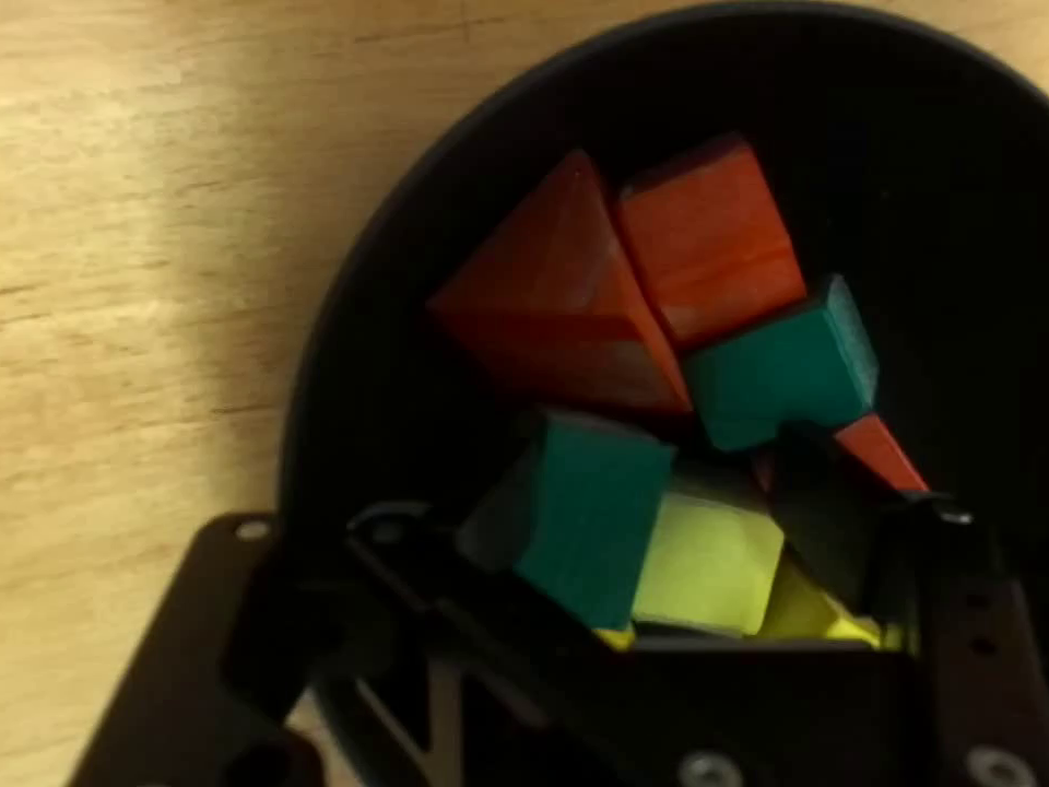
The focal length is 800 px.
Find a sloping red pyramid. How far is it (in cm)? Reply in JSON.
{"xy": [567, 315], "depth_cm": 14.9}
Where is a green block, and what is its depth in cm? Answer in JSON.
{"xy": [602, 526], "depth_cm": 15.1}
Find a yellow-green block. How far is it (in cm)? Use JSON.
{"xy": [708, 564], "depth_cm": 16.6}
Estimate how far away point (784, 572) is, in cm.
17.5
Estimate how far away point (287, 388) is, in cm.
18.5
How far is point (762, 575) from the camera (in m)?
0.17
